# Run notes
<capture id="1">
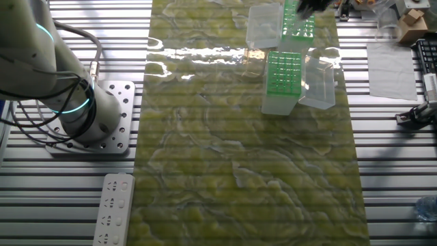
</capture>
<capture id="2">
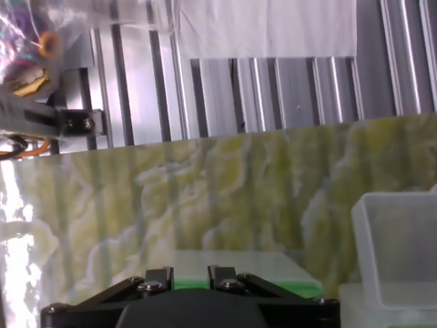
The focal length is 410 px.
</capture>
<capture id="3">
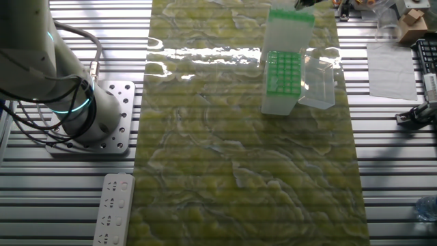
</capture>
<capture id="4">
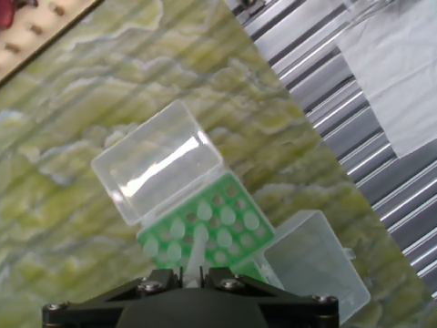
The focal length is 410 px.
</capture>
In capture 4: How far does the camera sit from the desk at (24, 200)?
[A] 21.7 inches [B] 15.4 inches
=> [A] 21.7 inches
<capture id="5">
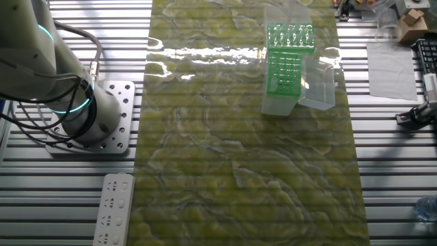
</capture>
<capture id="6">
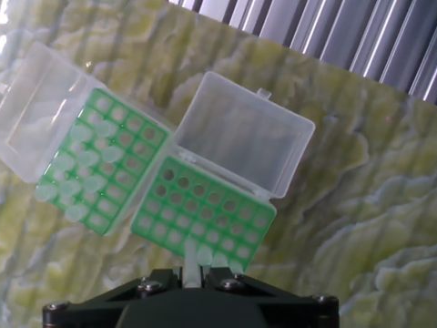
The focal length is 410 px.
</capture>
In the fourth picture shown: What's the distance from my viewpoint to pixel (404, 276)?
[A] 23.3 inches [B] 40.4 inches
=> [A] 23.3 inches
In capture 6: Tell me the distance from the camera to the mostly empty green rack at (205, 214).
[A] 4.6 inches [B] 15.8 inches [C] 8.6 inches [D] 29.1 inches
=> [B] 15.8 inches
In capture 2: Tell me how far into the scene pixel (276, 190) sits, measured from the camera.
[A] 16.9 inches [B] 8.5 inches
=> [A] 16.9 inches
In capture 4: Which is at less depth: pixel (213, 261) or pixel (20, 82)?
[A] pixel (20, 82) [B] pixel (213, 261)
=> [B] pixel (213, 261)
